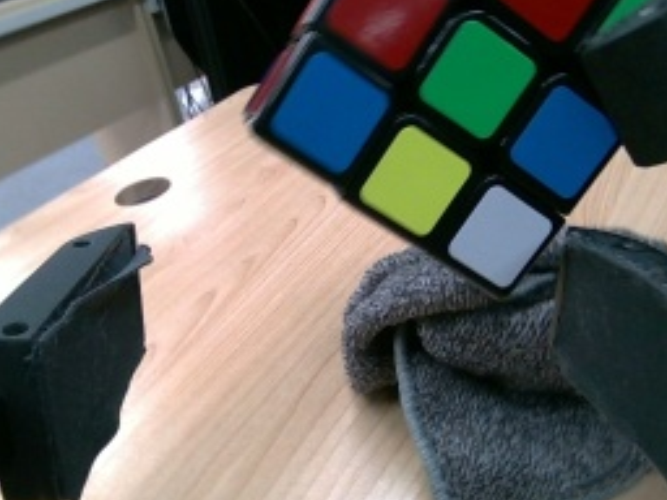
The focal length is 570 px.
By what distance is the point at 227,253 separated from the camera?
36.7 centimetres

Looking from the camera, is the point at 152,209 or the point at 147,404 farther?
the point at 152,209

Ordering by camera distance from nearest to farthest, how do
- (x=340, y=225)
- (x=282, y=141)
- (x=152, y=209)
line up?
(x=282, y=141) < (x=340, y=225) < (x=152, y=209)

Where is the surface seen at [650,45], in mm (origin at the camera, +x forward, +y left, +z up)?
(87, -47, 30)

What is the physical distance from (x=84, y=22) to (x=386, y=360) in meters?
1.73

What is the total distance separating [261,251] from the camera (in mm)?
362

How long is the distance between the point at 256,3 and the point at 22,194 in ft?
2.78

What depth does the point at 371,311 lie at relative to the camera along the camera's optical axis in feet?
0.73

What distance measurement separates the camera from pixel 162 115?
191.8cm

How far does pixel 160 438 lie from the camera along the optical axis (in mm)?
246

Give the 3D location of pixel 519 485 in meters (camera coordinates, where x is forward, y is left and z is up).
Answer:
(0.194, -0.062, -0.079)

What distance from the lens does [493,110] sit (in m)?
0.11

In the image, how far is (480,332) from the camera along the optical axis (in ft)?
0.70

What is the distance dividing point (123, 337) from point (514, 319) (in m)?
0.16

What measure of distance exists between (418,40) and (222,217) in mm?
319

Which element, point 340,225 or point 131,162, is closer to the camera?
point 340,225

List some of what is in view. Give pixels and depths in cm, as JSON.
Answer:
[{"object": "grey cloth", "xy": [483, 394], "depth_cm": 22.3}, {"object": "cube", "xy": [444, 95], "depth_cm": 10.8}]

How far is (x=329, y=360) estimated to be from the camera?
0.27 m
